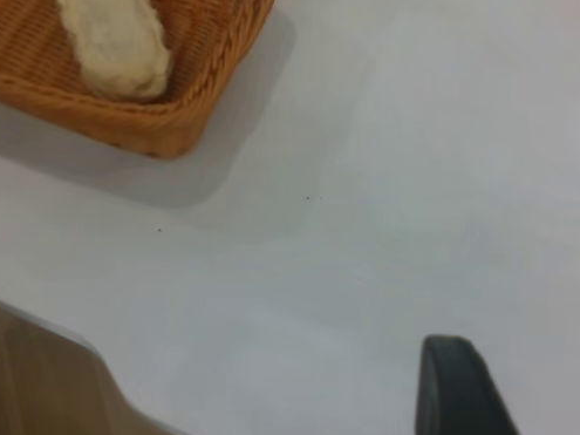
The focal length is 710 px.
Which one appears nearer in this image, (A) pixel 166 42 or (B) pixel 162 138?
(B) pixel 162 138

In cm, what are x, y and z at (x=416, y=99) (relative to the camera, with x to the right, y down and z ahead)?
(9.4, -8.8, 53.6)

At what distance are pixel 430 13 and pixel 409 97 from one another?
0.292 ft

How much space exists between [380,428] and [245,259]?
13.2 centimetres

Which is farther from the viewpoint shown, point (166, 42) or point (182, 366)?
point (166, 42)

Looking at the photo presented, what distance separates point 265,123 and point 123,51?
0.113 meters

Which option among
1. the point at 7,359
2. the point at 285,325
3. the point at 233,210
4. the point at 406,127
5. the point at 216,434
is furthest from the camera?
the point at 7,359

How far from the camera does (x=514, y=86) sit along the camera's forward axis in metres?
0.548

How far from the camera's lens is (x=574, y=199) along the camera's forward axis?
502mm

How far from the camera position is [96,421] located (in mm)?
1236

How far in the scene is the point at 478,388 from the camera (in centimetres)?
10.6

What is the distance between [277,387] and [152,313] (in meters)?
0.089

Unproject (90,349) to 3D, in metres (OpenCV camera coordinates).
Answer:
(-0.122, 0.081, 0.434)

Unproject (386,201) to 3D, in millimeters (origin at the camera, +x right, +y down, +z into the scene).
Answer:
(66, -11, 491)

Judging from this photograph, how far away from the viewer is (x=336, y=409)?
421mm

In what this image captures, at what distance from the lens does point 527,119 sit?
1.750 feet

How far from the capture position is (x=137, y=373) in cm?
42.2

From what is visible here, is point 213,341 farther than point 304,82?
No

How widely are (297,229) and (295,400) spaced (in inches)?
4.47

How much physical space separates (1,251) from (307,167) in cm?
21.1

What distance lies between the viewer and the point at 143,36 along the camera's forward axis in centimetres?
47.3

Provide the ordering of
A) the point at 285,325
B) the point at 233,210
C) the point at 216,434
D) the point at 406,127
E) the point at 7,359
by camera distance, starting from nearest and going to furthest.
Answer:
the point at 216,434
the point at 285,325
the point at 233,210
the point at 406,127
the point at 7,359

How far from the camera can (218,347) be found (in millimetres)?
433
